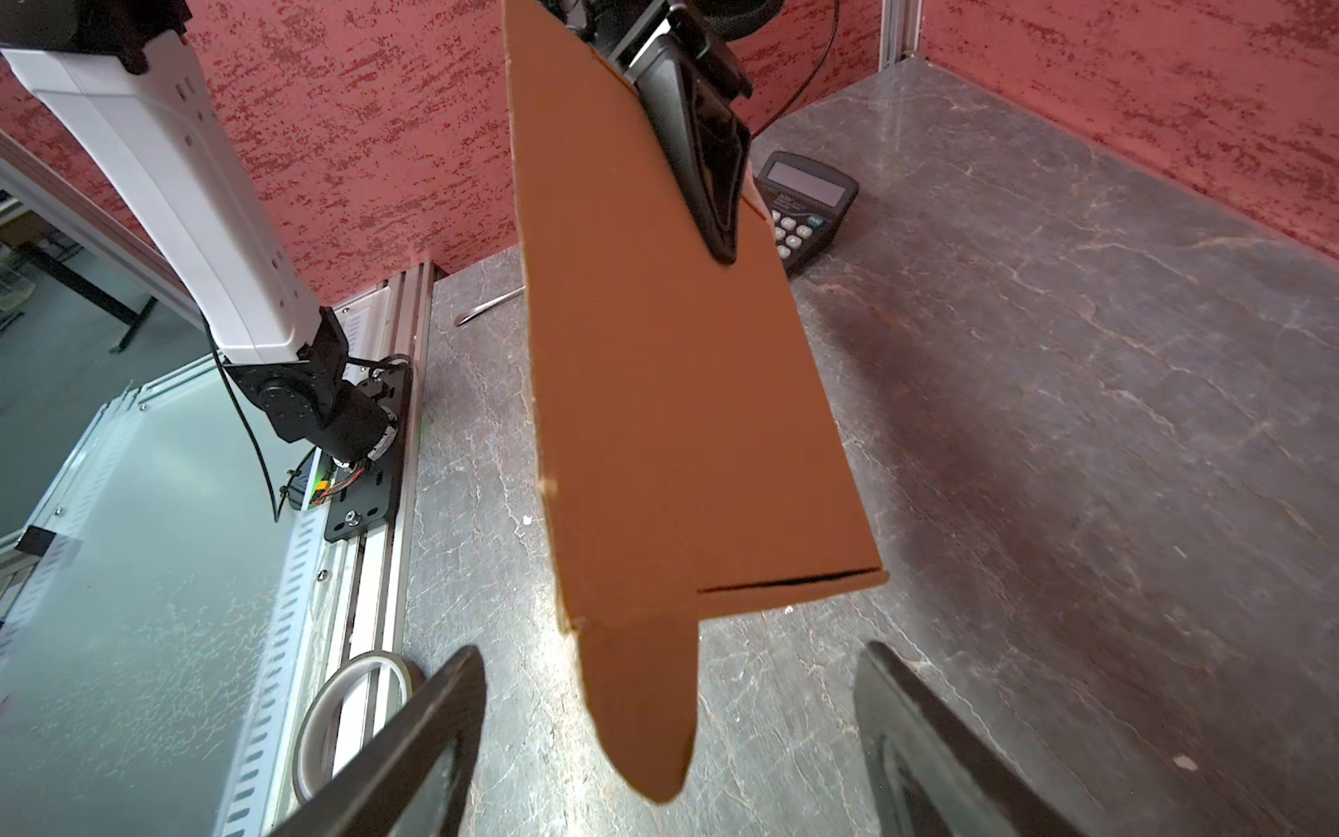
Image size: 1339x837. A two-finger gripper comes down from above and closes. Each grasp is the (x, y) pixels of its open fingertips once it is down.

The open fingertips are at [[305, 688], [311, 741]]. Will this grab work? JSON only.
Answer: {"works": false, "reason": "finger_hits_object"}

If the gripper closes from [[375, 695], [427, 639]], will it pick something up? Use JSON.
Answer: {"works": true}

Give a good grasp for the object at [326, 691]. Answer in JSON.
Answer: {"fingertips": [[347, 654], [354, 704]]}

